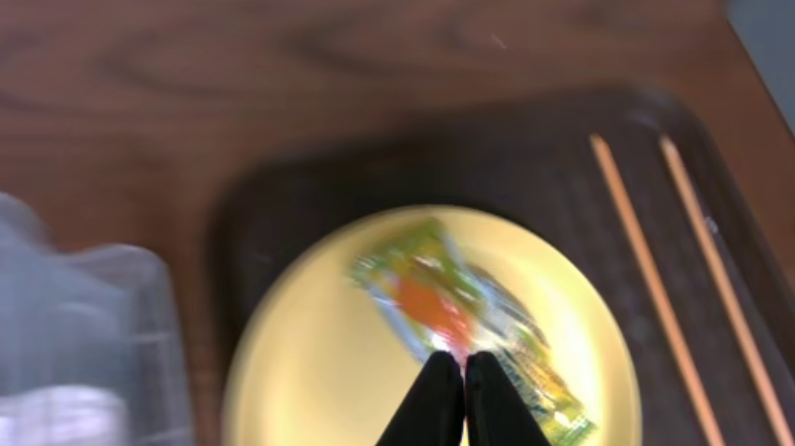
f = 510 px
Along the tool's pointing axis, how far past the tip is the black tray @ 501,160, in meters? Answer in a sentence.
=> Counting only the direction the gripper points, the black tray @ 501,160 is ahead of the jaw tips by 0.21 m.
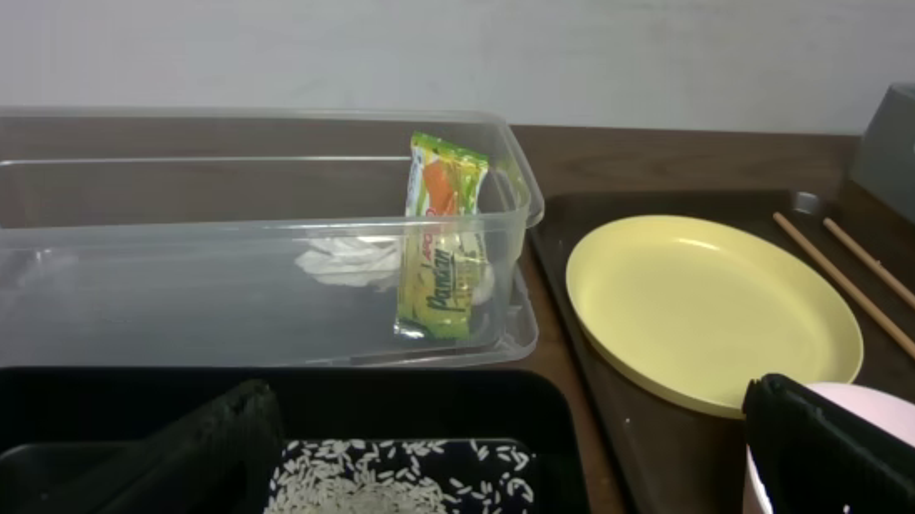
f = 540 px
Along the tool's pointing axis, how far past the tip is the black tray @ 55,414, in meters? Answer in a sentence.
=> Counting only the direction the gripper points, the black tray @ 55,414 is ahead of the jaw tips by 0.11 m.
